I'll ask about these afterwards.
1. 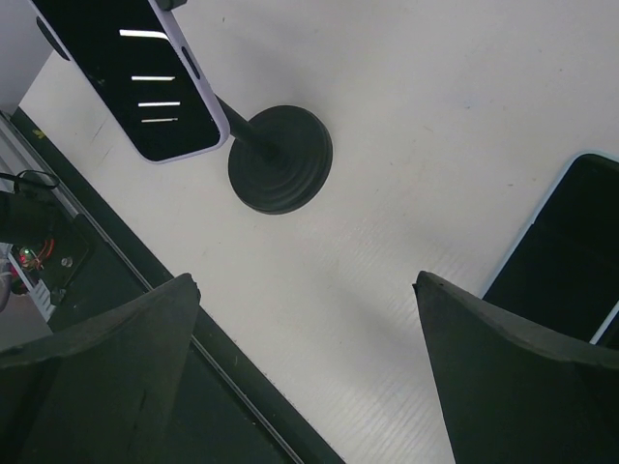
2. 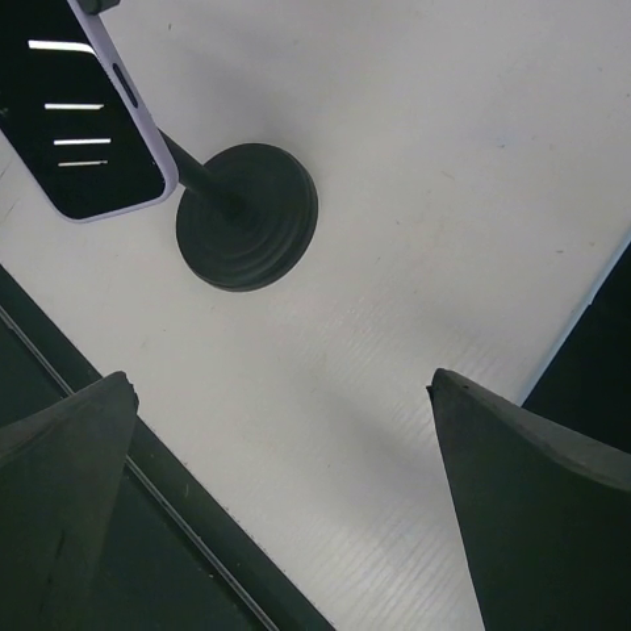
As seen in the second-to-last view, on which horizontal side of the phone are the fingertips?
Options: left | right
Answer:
right
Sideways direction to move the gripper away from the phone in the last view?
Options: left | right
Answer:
right
